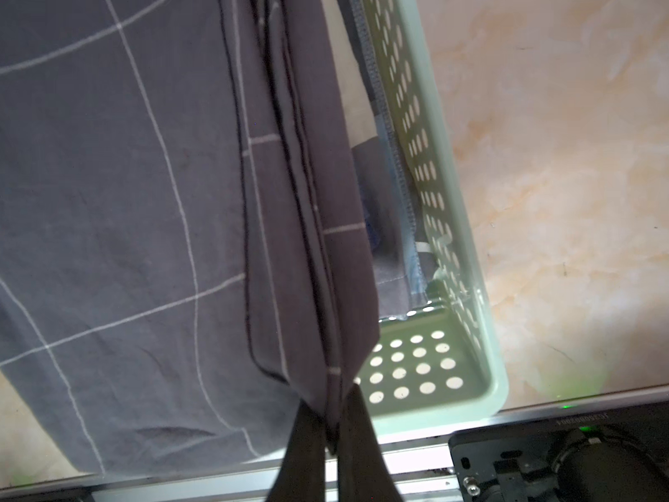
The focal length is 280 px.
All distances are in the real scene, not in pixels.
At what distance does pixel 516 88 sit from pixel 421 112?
0.349 feet

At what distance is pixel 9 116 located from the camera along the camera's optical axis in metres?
0.093

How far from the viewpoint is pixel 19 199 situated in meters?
0.100

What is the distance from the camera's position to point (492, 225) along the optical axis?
207 mm

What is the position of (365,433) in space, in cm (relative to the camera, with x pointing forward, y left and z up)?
(7.1, -0.8, -4.3)

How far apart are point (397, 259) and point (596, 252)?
14.8 cm

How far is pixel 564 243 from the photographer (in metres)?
0.202

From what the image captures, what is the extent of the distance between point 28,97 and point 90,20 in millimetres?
34

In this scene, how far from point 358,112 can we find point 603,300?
21.1cm

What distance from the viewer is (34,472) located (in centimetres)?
33.2

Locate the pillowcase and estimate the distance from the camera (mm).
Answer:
(98, 195), 99 mm

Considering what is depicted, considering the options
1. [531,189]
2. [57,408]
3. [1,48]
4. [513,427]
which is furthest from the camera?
[513,427]

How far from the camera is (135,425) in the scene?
0.433ft

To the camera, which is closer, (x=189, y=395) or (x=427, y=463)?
(x=189, y=395)

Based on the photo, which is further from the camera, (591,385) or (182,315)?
(591,385)

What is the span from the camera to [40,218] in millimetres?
101

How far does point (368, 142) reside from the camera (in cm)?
16.3

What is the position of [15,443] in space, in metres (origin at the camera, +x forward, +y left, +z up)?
(0.328, 0.387, -0.217)
